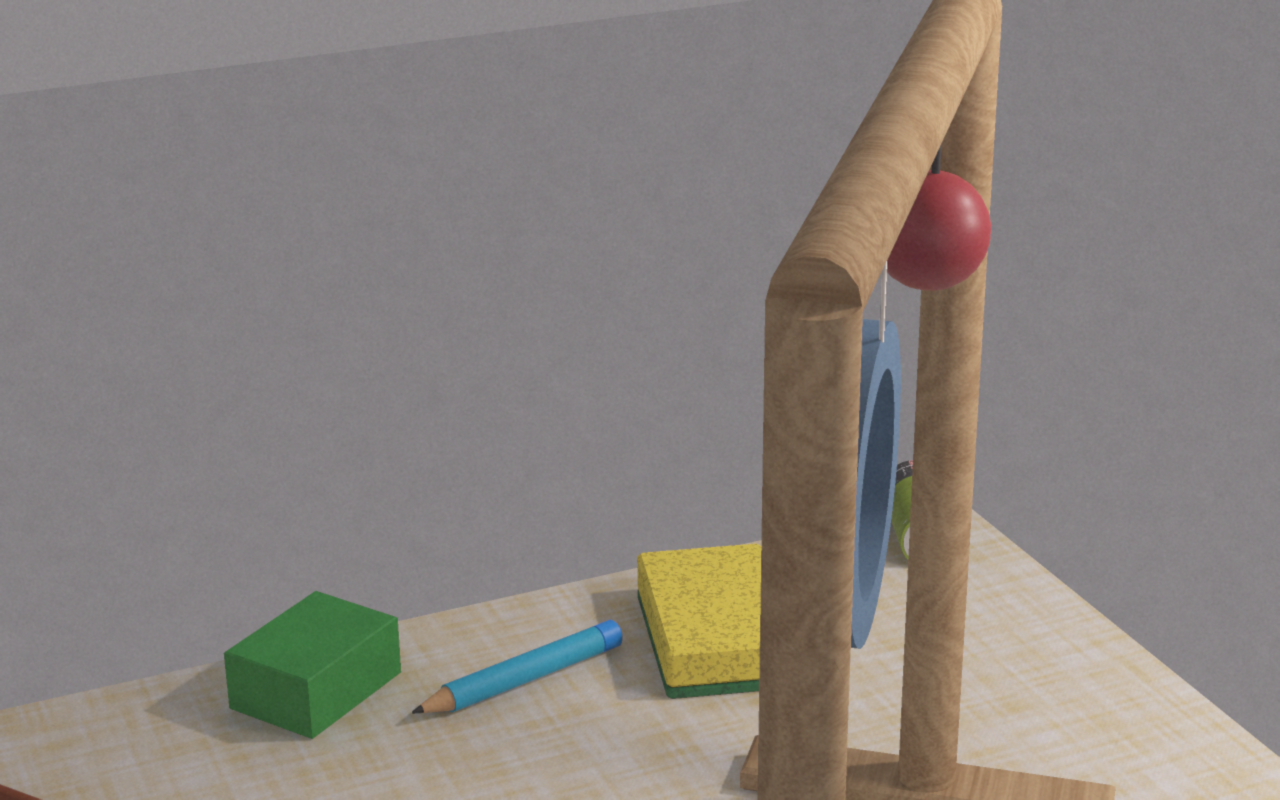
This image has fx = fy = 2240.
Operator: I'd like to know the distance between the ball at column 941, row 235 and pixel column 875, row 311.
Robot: The 3D distance between the ball at column 941, row 235 and pixel column 875, row 311 comes to 124.6 inches.
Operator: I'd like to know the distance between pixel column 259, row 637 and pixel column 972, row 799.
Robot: The 3D distance between pixel column 259, row 637 and pixel column 972, row 799 comes to 13.3 inches.
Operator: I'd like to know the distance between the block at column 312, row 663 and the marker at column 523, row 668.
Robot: The 3D distance between the block at column 312, row 663 and the marker at column 523, row 668 comes to 4.0 inches.
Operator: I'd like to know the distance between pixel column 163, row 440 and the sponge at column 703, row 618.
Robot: The 3D distance between pixel column 163, row 440 and the sponge at column 703, row 618 comes to 99.6 inches.
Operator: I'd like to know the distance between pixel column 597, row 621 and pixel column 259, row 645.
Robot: The 3D distance between pixel column 597, row 621 and pixel column 259, row 645 comes to 6.9 inches.
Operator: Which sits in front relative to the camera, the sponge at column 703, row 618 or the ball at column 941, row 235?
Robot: Between the sponge at column 703, row 618 and the ball at column 941, row 235, the one that comes first in depth is the ball.
